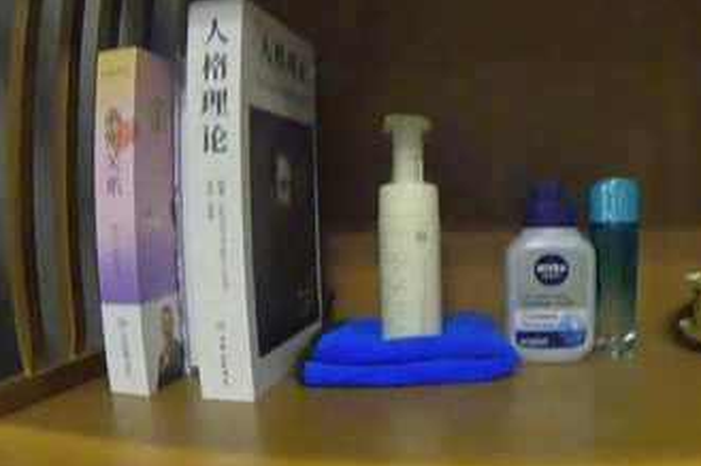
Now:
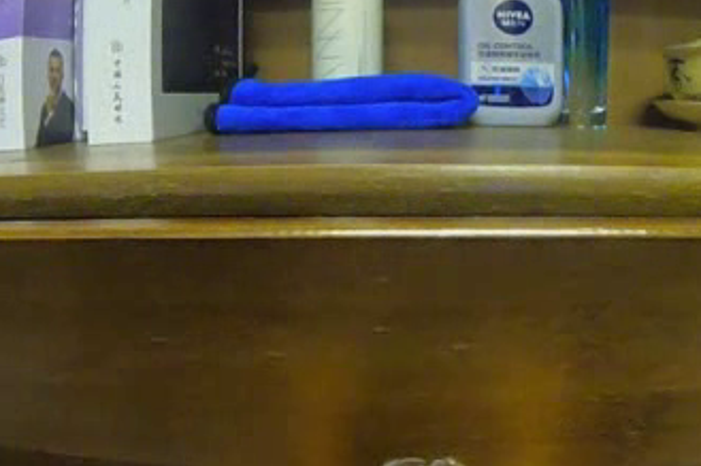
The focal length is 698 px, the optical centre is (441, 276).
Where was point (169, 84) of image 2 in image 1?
[263, 344]
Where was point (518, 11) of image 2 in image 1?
[555, 264]
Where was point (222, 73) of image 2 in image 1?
[305, 312]
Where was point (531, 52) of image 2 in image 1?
[567, 300]
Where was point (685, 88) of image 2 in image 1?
out of view
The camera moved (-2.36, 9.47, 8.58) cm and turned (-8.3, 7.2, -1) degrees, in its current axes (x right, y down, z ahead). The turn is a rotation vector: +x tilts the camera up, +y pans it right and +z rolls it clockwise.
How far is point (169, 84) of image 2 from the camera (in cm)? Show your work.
Match in image 1: (263, 344)
Lens distortion: too large to triangulate
Estimated depth: about 32.2 cm
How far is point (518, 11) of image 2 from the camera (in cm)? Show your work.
Match in image 1: (555, 264)
Lens distortion: too large to triangulate
Estimated depth: about 37.1 cm
